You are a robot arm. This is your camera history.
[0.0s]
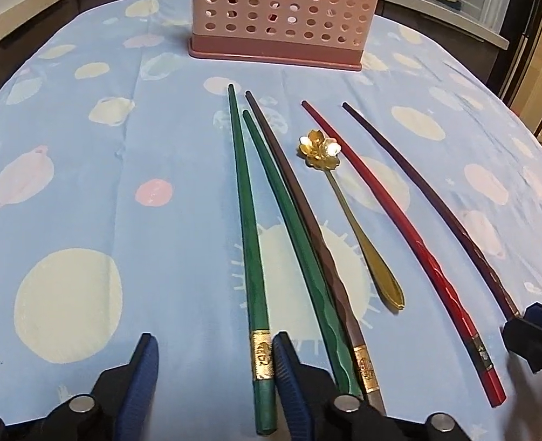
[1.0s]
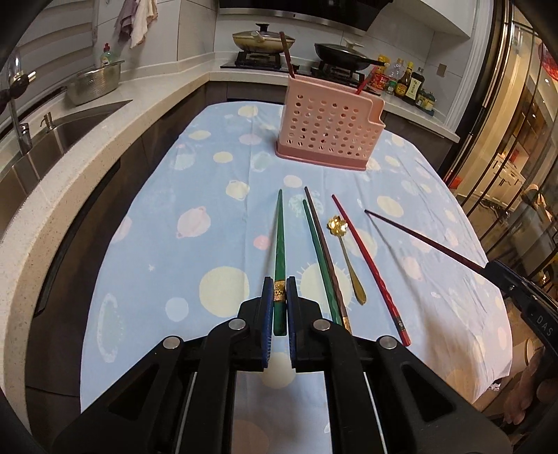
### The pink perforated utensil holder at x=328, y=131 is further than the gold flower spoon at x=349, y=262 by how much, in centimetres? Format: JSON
{"value_cm": 8.2}

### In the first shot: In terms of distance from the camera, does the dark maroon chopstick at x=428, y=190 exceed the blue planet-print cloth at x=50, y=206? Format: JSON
{"value": true}

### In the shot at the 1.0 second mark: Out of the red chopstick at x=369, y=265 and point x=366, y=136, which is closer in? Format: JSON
{"value": "red chopstick at x=369, y=265"}

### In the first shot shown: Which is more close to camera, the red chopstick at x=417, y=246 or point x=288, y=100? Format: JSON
{"value": "red chopstick at x=417, y=246"}

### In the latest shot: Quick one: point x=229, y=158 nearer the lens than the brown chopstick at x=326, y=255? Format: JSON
{"value": false}

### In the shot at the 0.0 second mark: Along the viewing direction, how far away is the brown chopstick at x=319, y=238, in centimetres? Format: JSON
{"value_cm": 16.2}

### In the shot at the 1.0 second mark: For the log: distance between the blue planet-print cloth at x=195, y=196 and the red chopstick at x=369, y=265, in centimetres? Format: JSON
{"value_cm": 24.5}

